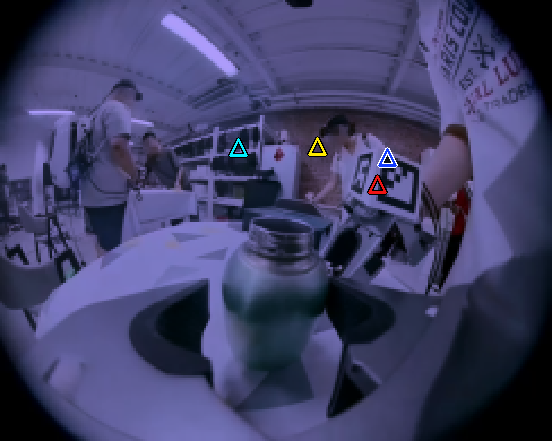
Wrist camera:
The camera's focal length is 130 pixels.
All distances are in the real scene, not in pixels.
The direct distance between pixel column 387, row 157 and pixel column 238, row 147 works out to 243 centimeters.
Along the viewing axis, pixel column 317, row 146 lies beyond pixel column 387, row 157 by 200 centimeters.
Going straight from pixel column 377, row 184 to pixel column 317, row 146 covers 246 centimeters.
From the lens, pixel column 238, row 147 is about 210 centimeters away.
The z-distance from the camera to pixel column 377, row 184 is 10 centimeters.
